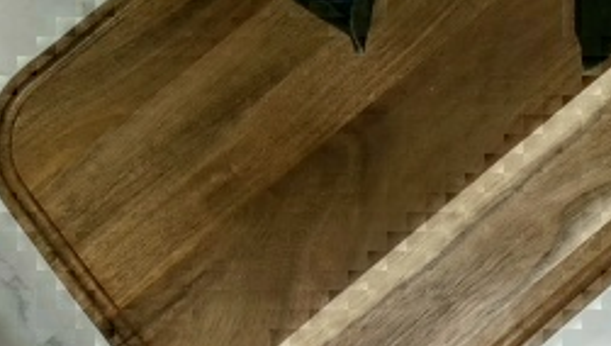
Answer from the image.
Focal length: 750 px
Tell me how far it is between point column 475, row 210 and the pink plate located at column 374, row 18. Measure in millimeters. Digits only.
no pink plate in this image

Point to a dark wooden tray, then give the depth in millimeters.
column 376, row 218, 420 millimeters

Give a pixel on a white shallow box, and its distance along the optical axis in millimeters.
white shallow box not found

How much distance separates the camera from point column 524, row 271? Measure in millimeters. Digits only.
409

Could you tell me how far apart point column 186, row 218 and point column 422, row 57 really are? Measure in millimeters. Digits only.
164

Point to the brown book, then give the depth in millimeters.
not in the image

